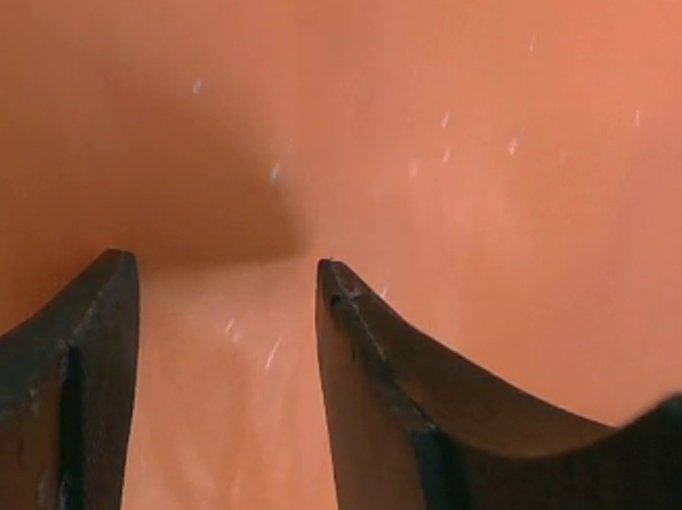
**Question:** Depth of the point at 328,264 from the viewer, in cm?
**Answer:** The camera is 14.1 cm from the point at 328,264.

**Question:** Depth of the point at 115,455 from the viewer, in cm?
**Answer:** The camera is 12.0 cm from the point at 115,455.

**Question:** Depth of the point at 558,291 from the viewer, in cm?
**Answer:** The camera is 20.2 cm from the point at 558,291.

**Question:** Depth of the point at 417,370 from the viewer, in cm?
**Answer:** The camera is 9.5 cm from the point at 417,370.

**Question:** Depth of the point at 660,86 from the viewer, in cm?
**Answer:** The camera is 19.6 cm from the point at 660,86.

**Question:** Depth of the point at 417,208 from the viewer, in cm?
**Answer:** The camera is 18.1 cm from the point at 417,208.

